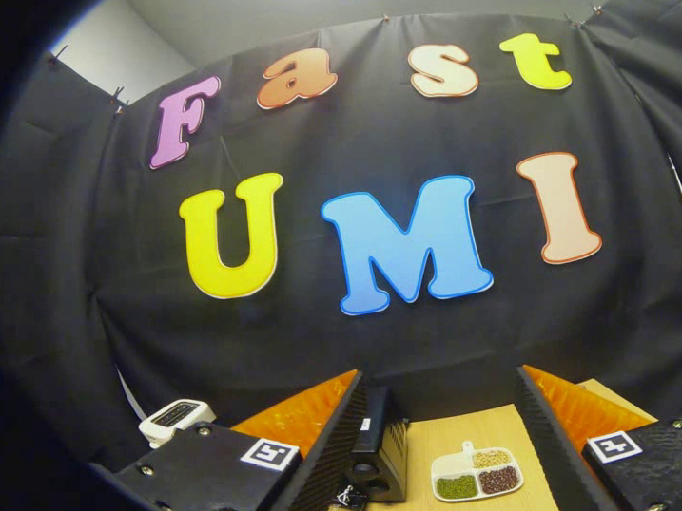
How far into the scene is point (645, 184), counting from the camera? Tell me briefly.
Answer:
The depth is 441 mm.
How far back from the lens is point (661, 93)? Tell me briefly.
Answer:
That's 329 mm.
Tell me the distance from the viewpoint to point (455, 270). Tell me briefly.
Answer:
Depth: 610 mm.
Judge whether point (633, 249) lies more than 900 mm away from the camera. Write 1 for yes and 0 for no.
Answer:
0
